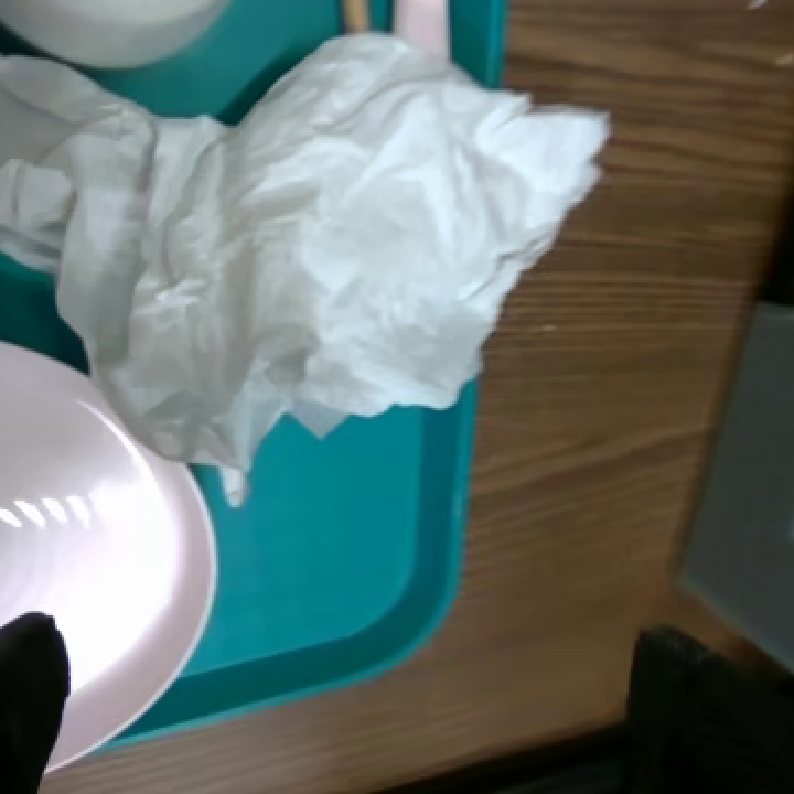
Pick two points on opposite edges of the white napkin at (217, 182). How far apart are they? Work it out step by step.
True size ≈ 15.6 cm
Edges: (14, 57), (482, 346)
Size in pixels = √((482 - 14)² + (346 - 57)²) = 550 px
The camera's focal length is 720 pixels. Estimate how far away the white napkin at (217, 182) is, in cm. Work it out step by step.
Distance from the camera = focal length × true size / size in pixels = 720 × 15.6 / 550 = 20.4 cm
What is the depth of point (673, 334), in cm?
31.5
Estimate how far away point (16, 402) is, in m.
0.23
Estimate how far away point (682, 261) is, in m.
0.30
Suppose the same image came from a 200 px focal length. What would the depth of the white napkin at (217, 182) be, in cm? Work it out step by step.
Distance from the camera = focal length × true size / size in pixels = 200 × 15.6 / 550 = 5.7 cm
